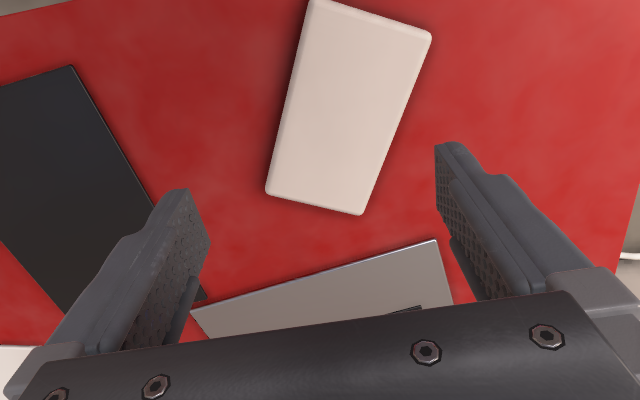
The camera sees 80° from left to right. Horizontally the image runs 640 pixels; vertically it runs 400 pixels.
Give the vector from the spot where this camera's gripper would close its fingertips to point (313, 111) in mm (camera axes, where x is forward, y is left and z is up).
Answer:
(105, 2, 58)

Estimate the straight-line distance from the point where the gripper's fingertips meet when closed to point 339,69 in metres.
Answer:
0.124

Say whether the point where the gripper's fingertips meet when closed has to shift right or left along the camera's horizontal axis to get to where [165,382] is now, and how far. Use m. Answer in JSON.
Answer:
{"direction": "left", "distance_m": 0.023}

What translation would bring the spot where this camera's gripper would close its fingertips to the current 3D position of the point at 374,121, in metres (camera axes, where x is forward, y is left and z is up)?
(0.109, -0.039, 0.052)

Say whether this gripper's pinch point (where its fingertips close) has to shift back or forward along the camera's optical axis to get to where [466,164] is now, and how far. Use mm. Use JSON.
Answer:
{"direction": "back", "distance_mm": 29}

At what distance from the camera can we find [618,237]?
1.090ft

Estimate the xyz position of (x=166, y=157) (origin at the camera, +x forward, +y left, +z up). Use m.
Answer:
(0.290, 0.116, 0.032)

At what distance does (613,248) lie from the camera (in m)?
0.338

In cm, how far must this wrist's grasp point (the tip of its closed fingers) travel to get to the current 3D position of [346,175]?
13.3

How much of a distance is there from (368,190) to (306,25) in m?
0.123

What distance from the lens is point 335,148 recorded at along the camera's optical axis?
0.272 m

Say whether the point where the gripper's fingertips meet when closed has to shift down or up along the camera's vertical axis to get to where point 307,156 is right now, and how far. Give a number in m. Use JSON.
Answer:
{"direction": "up", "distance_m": 0.030}

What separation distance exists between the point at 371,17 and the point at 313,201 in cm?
13.3

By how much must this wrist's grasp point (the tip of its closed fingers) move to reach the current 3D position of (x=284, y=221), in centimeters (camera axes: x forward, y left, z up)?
(16.7, 2.8, -1.9)

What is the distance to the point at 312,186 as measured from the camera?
0.288 metres

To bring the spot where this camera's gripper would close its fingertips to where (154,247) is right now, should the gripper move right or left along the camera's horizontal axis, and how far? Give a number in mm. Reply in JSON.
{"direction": "left", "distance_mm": 48}

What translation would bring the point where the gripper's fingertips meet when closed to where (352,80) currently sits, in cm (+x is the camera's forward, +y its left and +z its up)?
(9.5, -2.3, 7.6)

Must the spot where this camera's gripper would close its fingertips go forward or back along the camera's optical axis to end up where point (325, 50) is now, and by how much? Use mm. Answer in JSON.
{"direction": "forward", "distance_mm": 86}

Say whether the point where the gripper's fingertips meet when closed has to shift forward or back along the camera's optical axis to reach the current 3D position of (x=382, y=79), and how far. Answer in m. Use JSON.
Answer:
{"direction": "forward", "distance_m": 0.095}

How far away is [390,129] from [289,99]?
7.2 cm
